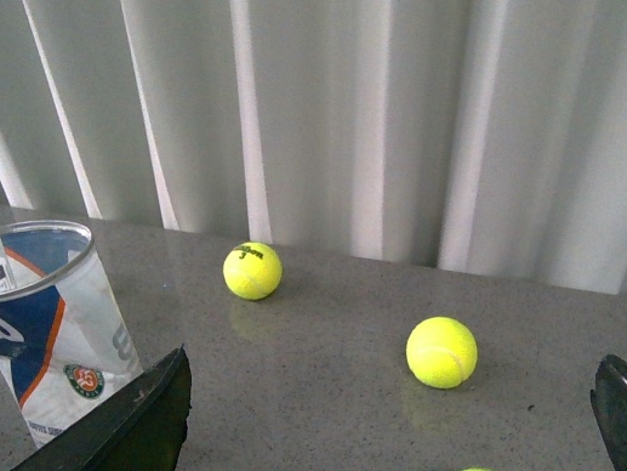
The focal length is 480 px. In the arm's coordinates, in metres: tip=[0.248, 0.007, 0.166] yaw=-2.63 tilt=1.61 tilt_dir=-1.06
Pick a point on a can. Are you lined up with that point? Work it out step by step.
Can: at (33, 287)
Spot straight below the gripper: below the picture
Error right in the picture ≈ -0.179 m
Error up in the picture ≈ 0.142 m
Picture right, in the arm's axes = (cos(yaw), sin(yaw)) = (cos(-2.63), sin(-2.63)) = (-0.872, -0.490)
Picture up, in the arm's axes = (-sin(yaw), cos(yaw)) = (0.490, -0.872)
Move = error right × picture right + error up × picture up = -0.179 × (-0.872, -0.490) + 0.142 × (0.490, -0.872) = (0.226, -0.036) m
New position = tip + move = (0.248, 0.007) + (0.226, -0.036) = (0.474, -0.029) m
Distance to move = √(0.226² + (-0.036)²) = 0.229 m
Lined up (within 0.02 m)? 0.229 ≥ 0.02, so no
